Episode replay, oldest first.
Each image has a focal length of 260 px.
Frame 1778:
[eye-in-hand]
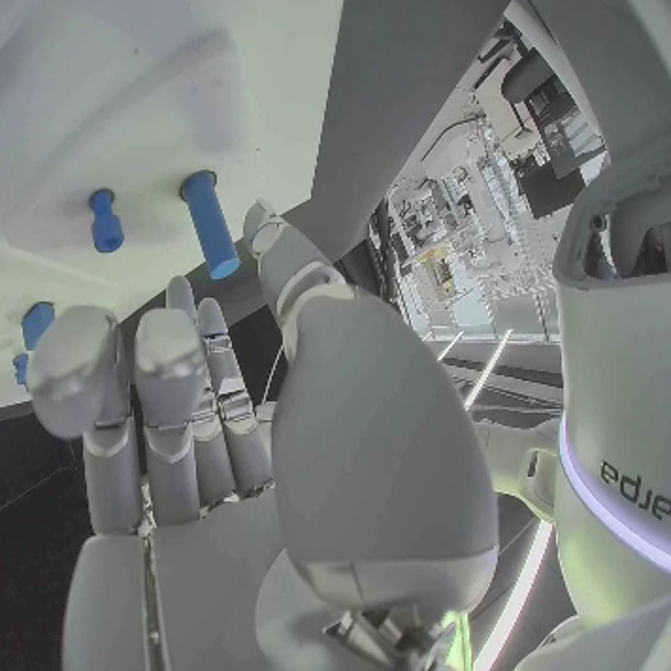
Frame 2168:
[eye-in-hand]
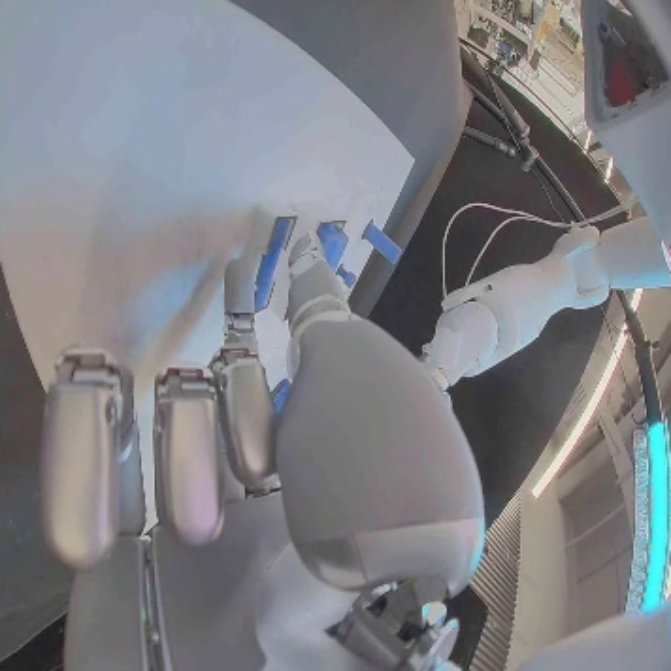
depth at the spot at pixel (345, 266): 28.5 cm
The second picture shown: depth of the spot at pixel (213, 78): 6.2 cm
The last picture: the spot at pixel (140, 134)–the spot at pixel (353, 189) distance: 17.2 cm
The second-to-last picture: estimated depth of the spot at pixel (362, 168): 24.3 cm
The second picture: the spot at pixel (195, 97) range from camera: 6.1 cm
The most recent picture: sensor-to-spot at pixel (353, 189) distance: 20.0 cm
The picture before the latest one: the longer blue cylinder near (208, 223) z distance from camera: 10.4 cm
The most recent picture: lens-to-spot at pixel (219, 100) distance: 6.9 cm
